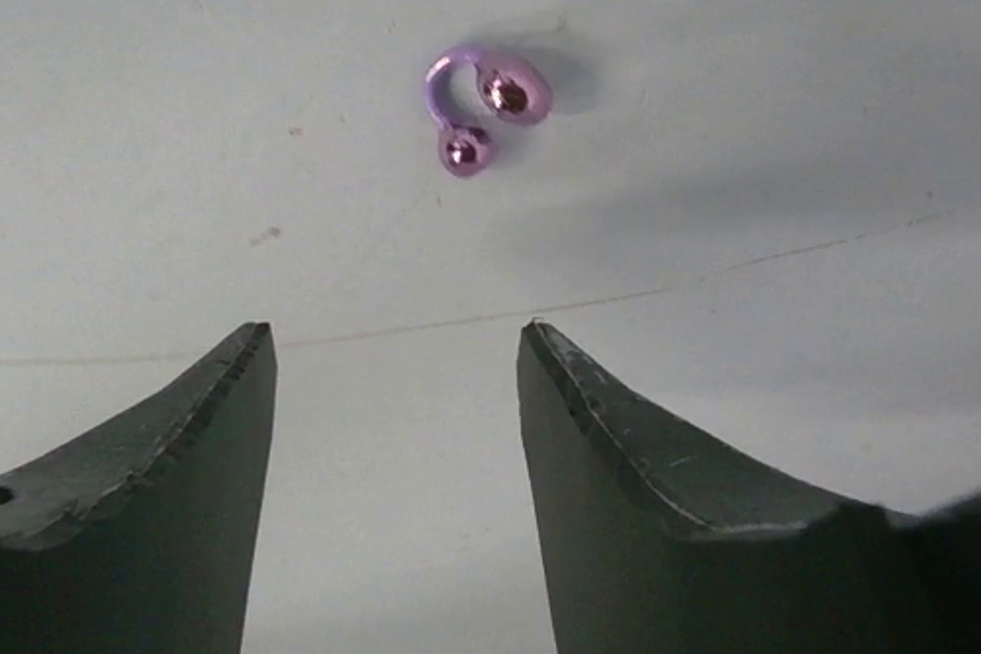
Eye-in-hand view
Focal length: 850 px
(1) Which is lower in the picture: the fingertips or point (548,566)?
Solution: point (548,566)
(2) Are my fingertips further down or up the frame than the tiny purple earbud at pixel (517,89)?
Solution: down
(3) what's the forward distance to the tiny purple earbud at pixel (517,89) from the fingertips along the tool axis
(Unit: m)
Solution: about 0.066 m
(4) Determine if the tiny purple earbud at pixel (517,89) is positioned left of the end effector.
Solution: no
